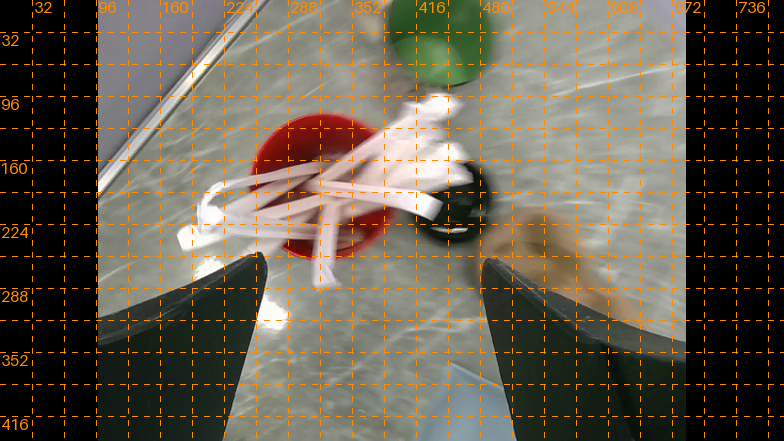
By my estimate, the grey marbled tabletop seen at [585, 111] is 475 mm from the camera.
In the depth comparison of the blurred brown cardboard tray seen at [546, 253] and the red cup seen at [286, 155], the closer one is the red cup.
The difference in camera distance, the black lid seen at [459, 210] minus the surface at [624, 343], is 351 mm.
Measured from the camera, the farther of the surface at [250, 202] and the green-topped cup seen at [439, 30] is the green-topped cup seen at [439, 30].
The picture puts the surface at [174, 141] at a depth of 405 mm.
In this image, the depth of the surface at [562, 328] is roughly 83 mm.
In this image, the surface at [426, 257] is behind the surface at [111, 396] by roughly 371 mm.
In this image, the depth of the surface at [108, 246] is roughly 391 mm.
